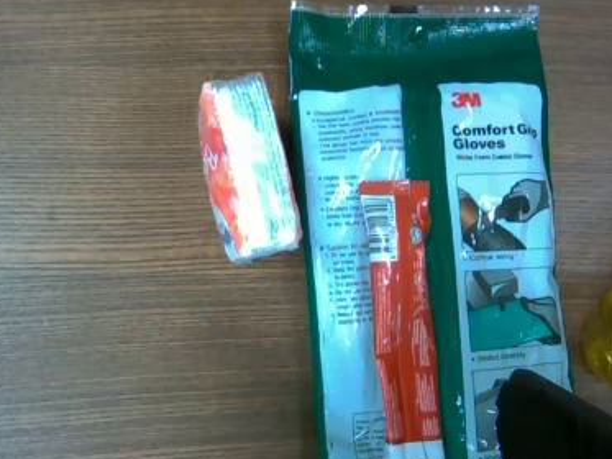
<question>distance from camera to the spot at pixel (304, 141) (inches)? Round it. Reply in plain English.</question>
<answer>The camera is 10 in from the spot at pixel (304, 141).</answer>
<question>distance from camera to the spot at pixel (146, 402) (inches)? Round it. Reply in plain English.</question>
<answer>The camera is 10 in from the spot at pixel (146, 402).</answer>
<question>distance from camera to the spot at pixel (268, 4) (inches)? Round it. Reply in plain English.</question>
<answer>The camera is 11 in from the spot at pixel (268, 4).</answer>
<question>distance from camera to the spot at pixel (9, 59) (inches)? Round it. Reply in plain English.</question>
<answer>The camera is 9 in from the spot at pixel (9, 59).</answer>
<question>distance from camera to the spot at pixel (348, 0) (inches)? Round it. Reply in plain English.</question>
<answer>The camera is 11 in from the spot at pixel (348, 0).</answer>
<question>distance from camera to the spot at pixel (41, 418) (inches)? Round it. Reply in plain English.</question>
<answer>The camera is 9 in from the spot at pixel (41, 418).</answer>
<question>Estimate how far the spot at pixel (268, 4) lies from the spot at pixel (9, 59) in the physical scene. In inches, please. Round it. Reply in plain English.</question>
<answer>Somewhere around 5 in.</answer>
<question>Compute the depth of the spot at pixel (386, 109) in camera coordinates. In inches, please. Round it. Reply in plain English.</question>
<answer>Maybe 11 in.</answer>
